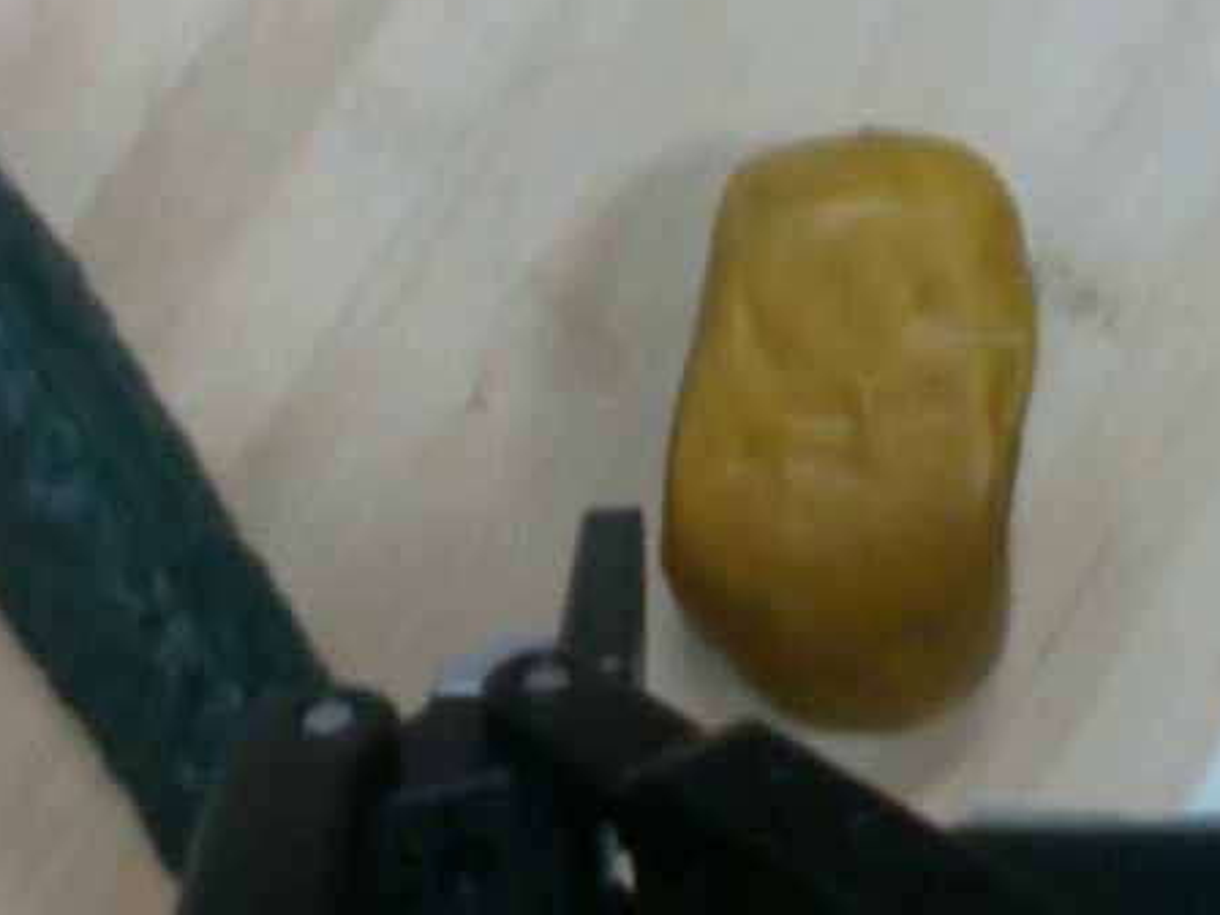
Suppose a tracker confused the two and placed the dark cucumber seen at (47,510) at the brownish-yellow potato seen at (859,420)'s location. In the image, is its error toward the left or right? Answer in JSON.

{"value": "right"}

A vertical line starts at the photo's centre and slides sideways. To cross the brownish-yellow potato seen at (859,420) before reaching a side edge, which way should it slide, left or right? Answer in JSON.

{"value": "right"}

